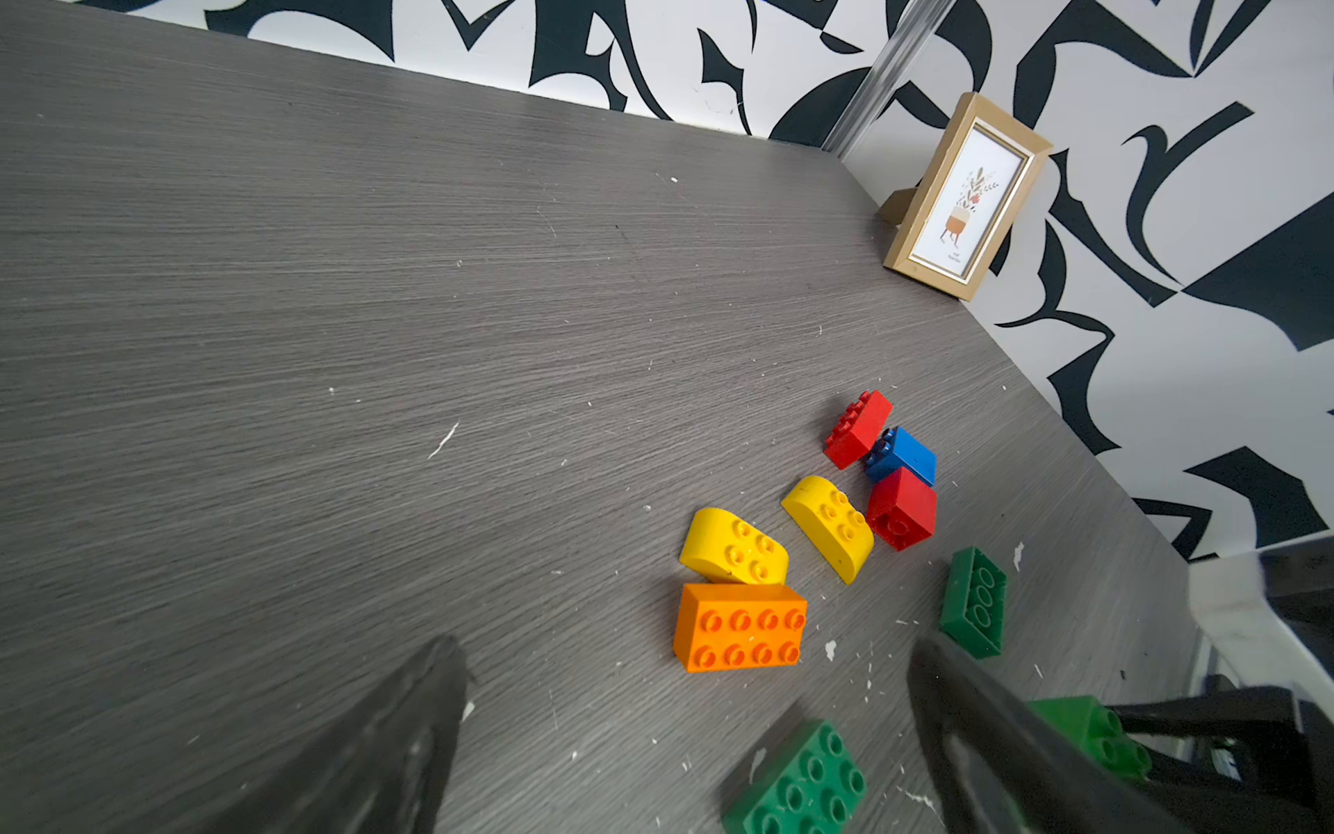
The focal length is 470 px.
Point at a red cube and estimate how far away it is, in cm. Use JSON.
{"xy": [900, 513], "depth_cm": 31.8}
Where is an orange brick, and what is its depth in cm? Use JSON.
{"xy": [738, 623], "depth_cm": 22.0}
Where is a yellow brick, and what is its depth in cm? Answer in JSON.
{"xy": [729, 551], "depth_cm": 25.1}
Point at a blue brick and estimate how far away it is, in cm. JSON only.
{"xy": [896, 450], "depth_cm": 34.8}
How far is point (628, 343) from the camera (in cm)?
33.4
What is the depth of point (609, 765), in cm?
19.6
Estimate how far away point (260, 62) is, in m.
0.332
